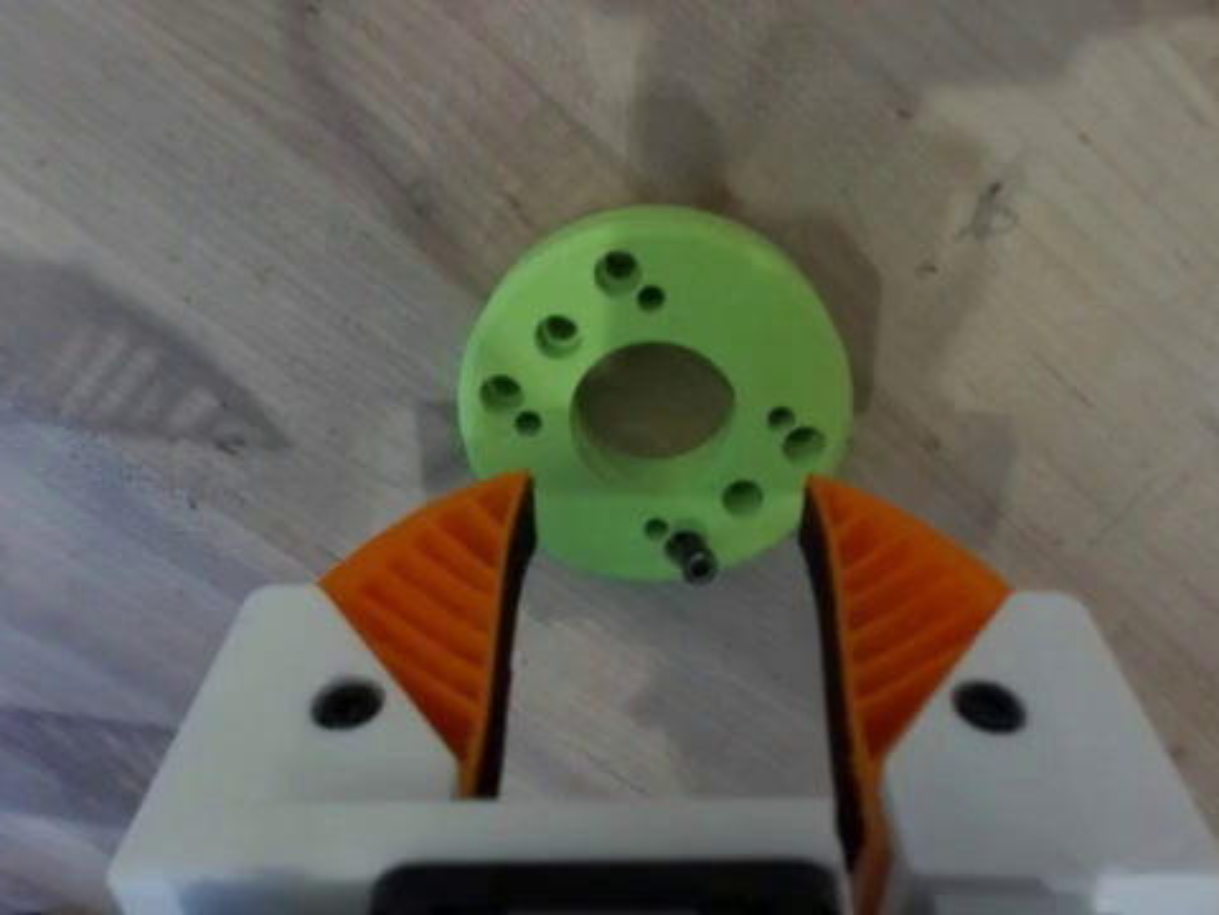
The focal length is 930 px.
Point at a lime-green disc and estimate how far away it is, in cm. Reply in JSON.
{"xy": [656, 275], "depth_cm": 19.4}
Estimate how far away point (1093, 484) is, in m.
0.242
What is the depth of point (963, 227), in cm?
21.1
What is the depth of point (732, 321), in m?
0.201
